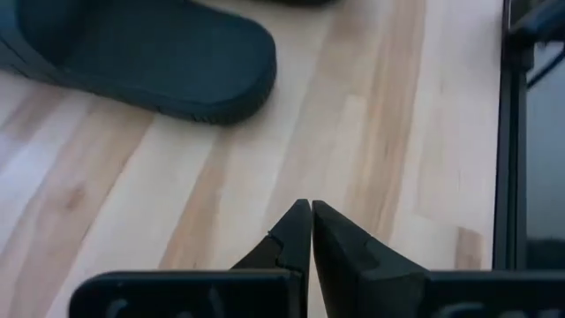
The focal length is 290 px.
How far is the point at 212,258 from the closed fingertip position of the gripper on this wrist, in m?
0.083

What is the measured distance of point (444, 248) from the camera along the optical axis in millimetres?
175

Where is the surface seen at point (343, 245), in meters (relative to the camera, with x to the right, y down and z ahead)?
(0.014, 0.020, 0.069)

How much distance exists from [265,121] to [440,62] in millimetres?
148

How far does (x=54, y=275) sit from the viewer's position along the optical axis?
0.154 metres

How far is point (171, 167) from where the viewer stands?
7.05 inches

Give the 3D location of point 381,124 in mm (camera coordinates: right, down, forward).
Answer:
(68, -26, 201)

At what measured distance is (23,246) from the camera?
15.8 centimetres

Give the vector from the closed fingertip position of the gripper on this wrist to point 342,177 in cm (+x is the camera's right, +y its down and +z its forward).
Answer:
(2.7, -0.9, 7.6)

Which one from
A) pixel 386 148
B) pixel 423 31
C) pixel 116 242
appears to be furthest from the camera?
pixel 423 31

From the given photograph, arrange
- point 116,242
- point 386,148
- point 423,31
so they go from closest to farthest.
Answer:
point 116,242
point 386,148
point 423,31

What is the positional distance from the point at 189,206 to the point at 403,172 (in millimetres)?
139

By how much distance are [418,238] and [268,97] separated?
0.439ft

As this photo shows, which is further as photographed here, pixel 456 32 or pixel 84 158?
pixel 456 32

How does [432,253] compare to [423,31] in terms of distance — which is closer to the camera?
[432,253]

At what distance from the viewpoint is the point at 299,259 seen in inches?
2.44

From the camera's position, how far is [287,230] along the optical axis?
78mm

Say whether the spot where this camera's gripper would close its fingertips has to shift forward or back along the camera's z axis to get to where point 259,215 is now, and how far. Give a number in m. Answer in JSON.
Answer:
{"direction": "forward", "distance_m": 0.064}

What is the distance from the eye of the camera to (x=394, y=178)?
18.8 centimetres

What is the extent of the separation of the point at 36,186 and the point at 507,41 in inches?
13.87

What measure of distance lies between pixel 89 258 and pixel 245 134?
11.5cm

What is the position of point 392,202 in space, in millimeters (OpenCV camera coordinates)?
(69, 26, 182)

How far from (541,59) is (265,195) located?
0.791ft

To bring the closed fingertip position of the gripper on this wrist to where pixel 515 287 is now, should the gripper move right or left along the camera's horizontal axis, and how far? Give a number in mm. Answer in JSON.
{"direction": "right", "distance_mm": 18}

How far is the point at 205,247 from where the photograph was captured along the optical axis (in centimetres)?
16.5

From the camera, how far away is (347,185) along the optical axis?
18.4 centimetres

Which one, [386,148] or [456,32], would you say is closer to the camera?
[386,148]
